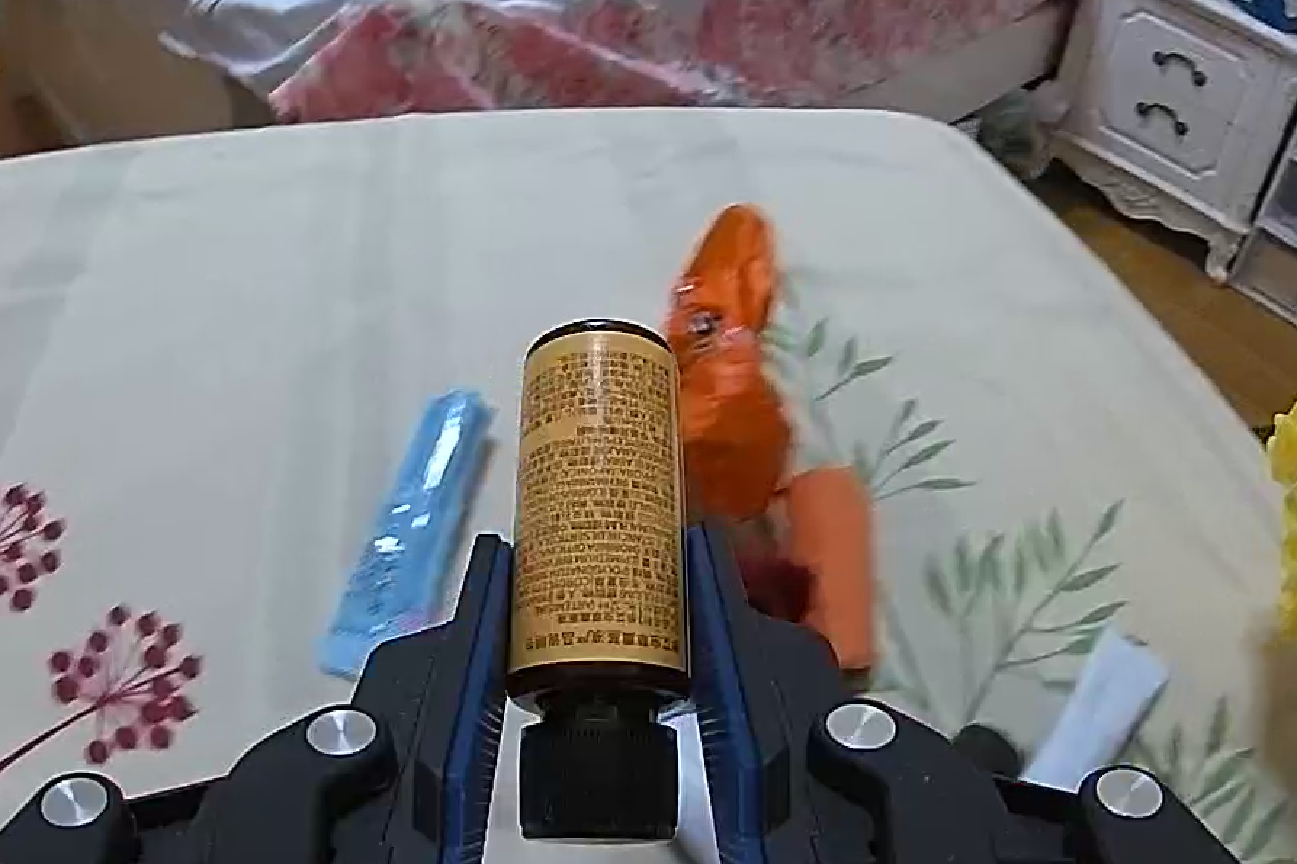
If you traced a finger across the picture starting from its left side, would it hit the white nightstand at (1178, 96) after the blue packet at (404, 561)?
=> yes
Along a one-metre shelf, which could you line up fewer of, end to end: the small brown bottle at (597, 652) or the white nightstand at (1178, 96)?
=> the white nightstand
If a list named the small brown bottle at (597, 652) as the bulky one and the white nightstand at (1178, 96) as the compact one, would the list contain an error?
=> yes
Dragging both straight at the camera, does the white nightstand at (1178, 96) reach it after the small brown bottle at (597, 652)?
=> yes
In the camera's image, would moving the white nightstand at (1178, 96) straight to the left head it toward the blue packet at (404, 561)?
=> yes
